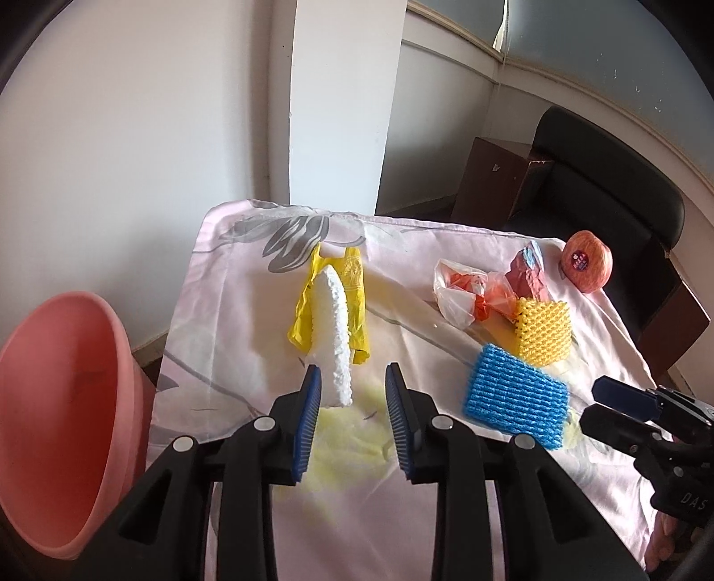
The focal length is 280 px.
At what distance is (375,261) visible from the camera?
10.08 inches

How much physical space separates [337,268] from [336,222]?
0.248 ft

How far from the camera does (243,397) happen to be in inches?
5.99

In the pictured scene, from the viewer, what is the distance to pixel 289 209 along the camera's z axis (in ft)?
0.944

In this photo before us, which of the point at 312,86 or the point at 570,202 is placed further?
the point at 570,202

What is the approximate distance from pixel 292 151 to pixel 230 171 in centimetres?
15.7

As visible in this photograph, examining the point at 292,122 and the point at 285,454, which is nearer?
the point at 285,454

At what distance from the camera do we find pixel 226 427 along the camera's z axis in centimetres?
13.8

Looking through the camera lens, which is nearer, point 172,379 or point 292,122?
point 172,379

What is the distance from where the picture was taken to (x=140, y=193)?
0.393 m

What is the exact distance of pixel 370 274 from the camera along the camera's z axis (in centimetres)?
23.7

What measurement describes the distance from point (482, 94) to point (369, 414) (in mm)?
1578

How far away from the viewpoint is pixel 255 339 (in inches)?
7.23

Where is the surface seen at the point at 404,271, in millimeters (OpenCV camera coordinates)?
(46, -30, 253)

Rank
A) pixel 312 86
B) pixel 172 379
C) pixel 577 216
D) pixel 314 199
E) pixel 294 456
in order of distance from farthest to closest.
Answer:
pixel 577 216
pixel 314 199
pixel 312 86
pixel 172 379
pixel 294 456

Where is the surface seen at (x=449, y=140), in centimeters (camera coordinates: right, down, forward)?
(45.6, -79.5, 111.8)

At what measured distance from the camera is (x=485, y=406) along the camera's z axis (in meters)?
0.157

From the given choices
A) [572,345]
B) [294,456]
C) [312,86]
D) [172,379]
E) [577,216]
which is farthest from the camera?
[577,216]

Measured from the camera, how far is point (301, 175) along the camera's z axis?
1.725ft

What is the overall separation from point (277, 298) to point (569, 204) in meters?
1.138

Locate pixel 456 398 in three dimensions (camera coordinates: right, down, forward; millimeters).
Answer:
(69, 65, 173)

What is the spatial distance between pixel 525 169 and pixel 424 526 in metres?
0.782

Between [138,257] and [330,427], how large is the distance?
594 mm
